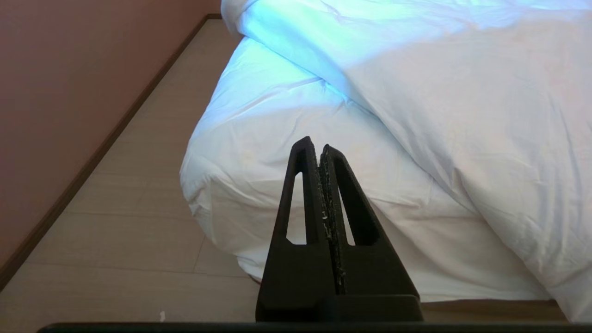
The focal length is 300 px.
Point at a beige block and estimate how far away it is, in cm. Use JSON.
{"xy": [89, 239], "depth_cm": 97.4}
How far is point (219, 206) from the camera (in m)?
0.491
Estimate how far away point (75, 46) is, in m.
1.091
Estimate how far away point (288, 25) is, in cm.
61.9
